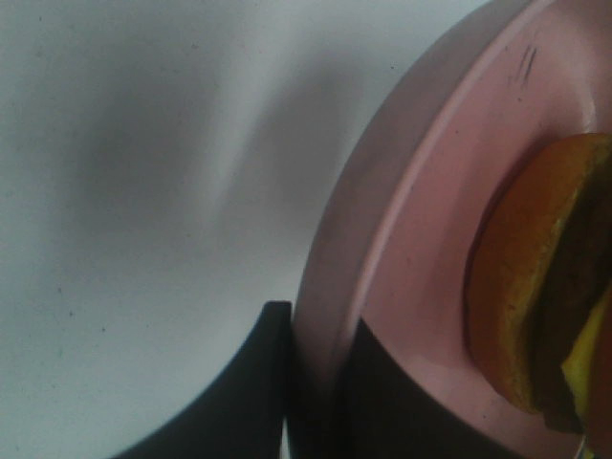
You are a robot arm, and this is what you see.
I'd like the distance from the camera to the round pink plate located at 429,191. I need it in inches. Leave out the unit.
5.6
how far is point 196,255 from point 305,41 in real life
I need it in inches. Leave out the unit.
4.7
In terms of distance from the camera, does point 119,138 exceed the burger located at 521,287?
yes
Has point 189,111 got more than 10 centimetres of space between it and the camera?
yes
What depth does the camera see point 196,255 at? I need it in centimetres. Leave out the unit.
21.8
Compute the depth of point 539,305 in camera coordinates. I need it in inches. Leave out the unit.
5.7
